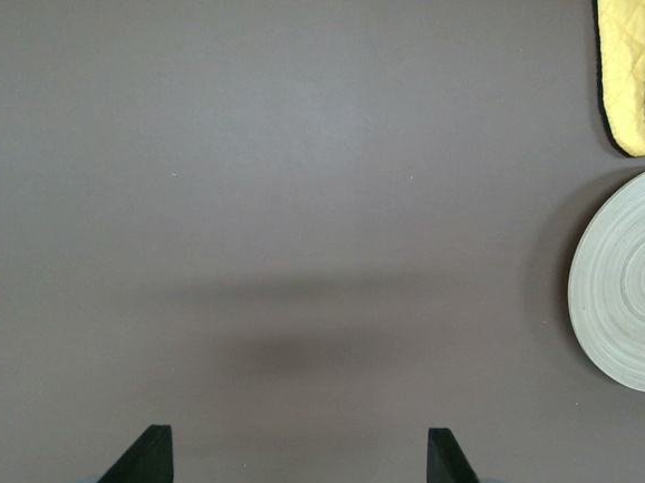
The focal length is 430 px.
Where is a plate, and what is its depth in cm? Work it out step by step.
Pixel: (627, 267)
Endpoints: (625, 185), (625, 384)
Size in the image = 384 − 185 = 199 px
True size ≈ 25.4 cm
Distance = focal length × true size / size in the image = 430 × 25.4 / 199 = 54.9 cm
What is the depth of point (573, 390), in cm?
58.5
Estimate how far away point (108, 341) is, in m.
0.54
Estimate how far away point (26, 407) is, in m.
0.55
